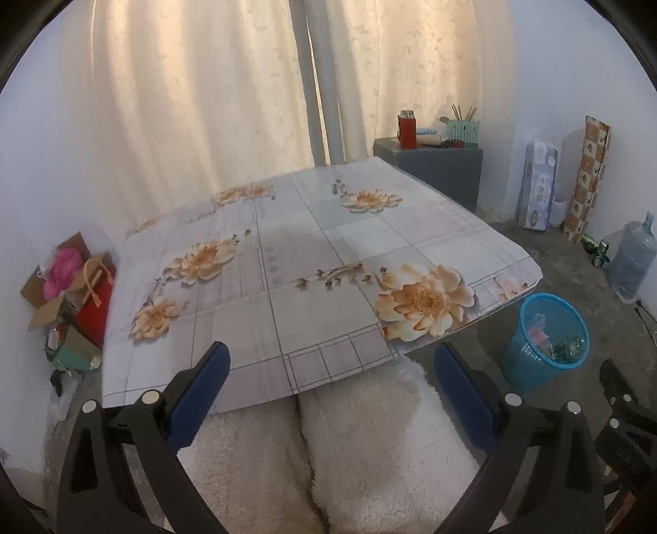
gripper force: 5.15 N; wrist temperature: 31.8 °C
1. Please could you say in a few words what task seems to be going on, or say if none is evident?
No clear task is evident
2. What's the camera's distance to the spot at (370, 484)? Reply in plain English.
Maybe 14.5 centimeters.
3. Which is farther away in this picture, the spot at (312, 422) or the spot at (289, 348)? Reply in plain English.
The spot at (289, 348) is the more distant one.
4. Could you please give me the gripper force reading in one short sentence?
The gripper force reading is 5.15 N.
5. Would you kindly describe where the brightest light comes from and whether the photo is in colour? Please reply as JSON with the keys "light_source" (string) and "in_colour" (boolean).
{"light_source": "daylight through the curtains", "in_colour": true}
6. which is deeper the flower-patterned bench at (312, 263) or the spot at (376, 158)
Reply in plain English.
The spot at (376, 158) is deeper.
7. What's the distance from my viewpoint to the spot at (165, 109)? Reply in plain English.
I'd say 76.6 centimeters.
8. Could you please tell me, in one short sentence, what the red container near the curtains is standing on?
The red container is standing on a grey cabinet.
